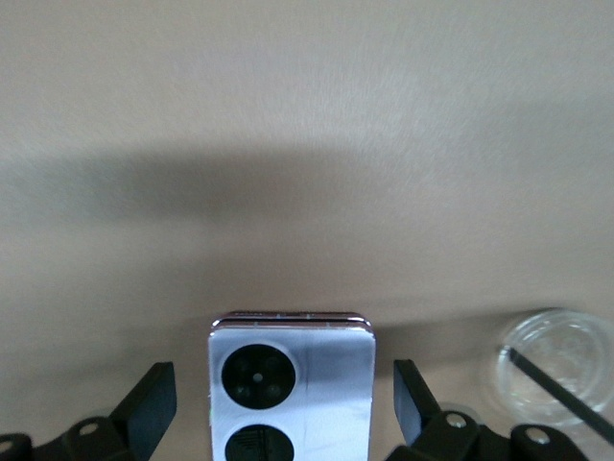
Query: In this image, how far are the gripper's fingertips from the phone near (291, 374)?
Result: 0.5 centimetres
